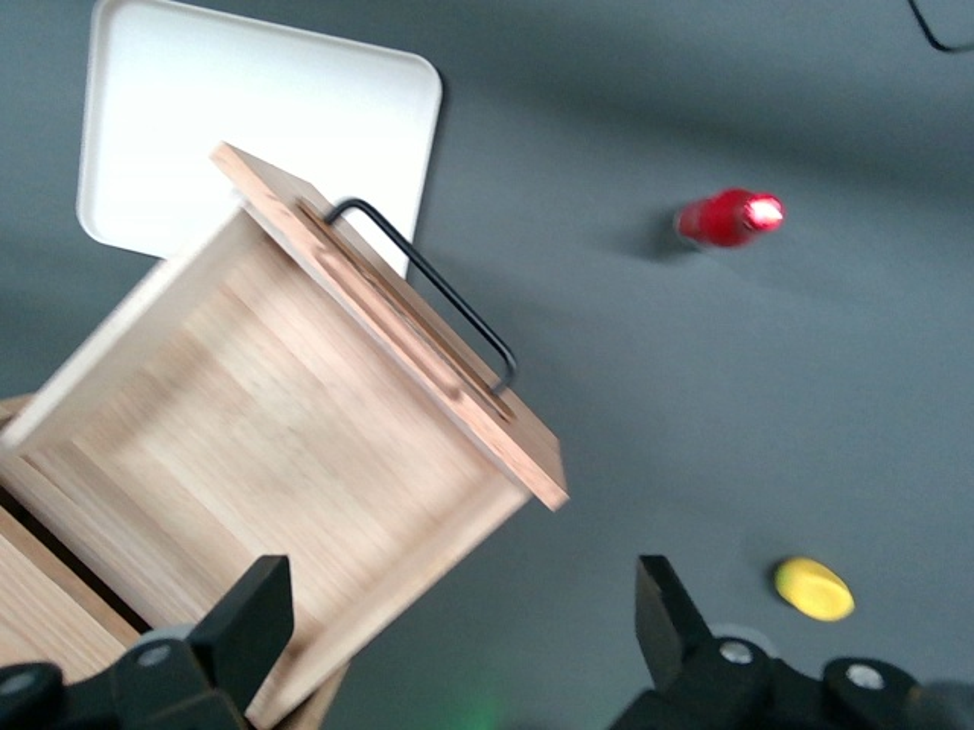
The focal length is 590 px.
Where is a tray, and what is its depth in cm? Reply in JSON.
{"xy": [197, 105], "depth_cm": 63.8}
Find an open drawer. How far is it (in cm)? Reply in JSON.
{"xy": [289, 440], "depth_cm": 47.8}
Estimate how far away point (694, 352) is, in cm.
65.0
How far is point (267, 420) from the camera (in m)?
0.476
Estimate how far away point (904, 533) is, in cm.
66.9
